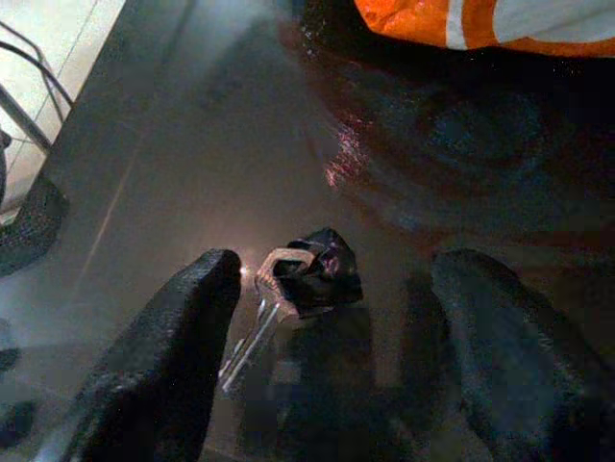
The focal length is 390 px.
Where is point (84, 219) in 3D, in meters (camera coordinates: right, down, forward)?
(-0.109, -0.004, 0.191)

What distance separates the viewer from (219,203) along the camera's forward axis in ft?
0.606

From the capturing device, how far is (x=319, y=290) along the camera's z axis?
106 mm

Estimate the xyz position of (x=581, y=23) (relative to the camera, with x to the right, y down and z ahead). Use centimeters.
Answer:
(9.1, -6.7, 12.9)

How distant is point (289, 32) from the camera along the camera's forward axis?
8.25 inches

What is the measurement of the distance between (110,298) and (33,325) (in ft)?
0.121

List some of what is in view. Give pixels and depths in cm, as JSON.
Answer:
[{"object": "keys", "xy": [287, 289], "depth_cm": 10.6}]

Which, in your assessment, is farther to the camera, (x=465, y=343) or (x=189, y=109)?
(x=189, y=109)

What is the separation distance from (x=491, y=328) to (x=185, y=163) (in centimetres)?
16.1

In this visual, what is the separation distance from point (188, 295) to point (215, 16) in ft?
0.647

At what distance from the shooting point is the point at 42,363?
168mm

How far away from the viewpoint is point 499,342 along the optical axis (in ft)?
0.243

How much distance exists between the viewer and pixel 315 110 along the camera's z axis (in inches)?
7.65

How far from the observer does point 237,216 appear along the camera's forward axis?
0.181 metres

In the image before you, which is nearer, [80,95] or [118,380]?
[118,380]

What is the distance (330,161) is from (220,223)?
0.193 feet

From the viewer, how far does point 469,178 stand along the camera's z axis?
0.169 metres

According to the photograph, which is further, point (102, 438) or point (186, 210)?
point (186, 210)
